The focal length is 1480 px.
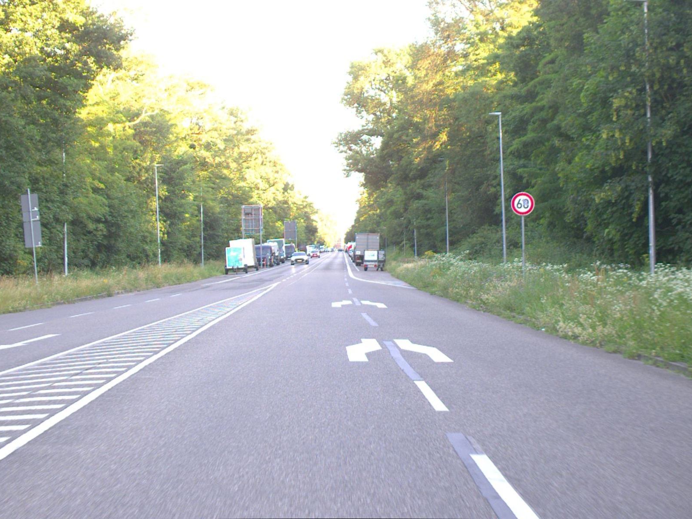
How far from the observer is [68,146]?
207 ft

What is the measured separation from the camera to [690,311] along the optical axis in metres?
20.3

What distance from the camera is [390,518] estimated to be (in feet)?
28.9

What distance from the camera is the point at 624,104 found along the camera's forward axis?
41527mm

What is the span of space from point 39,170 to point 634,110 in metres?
27.6

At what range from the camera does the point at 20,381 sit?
60.9ft

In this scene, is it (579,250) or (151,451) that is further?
(579,250)

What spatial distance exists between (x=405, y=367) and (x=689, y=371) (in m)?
3.77

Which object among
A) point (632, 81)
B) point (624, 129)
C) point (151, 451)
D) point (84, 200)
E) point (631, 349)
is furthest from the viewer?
point (84, 200)

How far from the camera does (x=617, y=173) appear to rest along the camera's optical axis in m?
46.4

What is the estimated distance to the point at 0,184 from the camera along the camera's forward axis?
65.4 meters

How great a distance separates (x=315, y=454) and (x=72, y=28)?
5111 centimetres

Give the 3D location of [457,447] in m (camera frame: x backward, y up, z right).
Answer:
(-12.00, -1.51, 0.90)

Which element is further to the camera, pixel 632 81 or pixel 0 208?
pixel 0 208

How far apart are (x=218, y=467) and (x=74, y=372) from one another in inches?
365

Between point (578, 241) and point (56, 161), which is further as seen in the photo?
point (56, 161)

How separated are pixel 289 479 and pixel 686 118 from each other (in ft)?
108

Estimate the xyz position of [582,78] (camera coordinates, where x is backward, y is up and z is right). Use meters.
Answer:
(-51.93, 6.28, 8.28)

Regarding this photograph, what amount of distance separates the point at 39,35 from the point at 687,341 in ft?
142

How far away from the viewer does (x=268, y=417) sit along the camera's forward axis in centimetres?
1420

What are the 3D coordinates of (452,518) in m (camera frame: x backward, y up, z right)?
(-8.84, -1.53, 0.63)

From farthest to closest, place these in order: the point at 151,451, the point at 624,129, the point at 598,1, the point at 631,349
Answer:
the point at 598,1, the point at 624,129, the point at 631,349, the point at 151,451

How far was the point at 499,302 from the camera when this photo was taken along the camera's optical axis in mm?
39499
